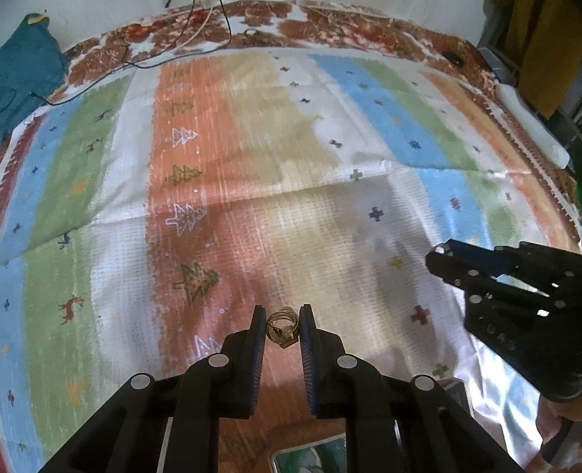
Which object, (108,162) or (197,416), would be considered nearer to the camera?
(197,416)

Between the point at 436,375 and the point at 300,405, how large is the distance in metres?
0.13

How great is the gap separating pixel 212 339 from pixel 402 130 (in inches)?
15.59

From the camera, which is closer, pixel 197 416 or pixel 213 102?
pixel 197 416

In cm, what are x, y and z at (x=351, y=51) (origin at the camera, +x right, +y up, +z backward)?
(16.4, 49.5, -53.1)

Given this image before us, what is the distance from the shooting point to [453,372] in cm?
17.9

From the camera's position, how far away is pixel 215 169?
0.890ft

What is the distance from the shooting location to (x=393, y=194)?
0.28 m

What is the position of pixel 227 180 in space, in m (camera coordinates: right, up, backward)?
(-0.068, 0.061, -0.264)

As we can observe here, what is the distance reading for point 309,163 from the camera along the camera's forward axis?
288mm

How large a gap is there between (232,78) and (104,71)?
36.7 centimetres

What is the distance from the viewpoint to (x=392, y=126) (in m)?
0.36

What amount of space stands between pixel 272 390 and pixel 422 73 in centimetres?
81.2

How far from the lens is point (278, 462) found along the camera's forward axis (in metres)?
0.10

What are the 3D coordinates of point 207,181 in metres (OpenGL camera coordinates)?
(-0.090, 0.061, -0.261)

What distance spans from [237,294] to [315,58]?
1.708 ft

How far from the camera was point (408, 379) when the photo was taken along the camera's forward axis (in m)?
0.19

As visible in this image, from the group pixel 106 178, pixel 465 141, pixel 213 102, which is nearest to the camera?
pixel 106 178

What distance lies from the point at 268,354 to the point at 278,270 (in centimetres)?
7.5

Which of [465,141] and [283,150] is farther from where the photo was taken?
[465,141]

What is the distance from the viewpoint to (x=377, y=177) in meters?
0.29

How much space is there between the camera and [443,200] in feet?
0.95

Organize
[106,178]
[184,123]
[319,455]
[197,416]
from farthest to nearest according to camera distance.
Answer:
[184,123], [106,178], [319,455], [197,416]
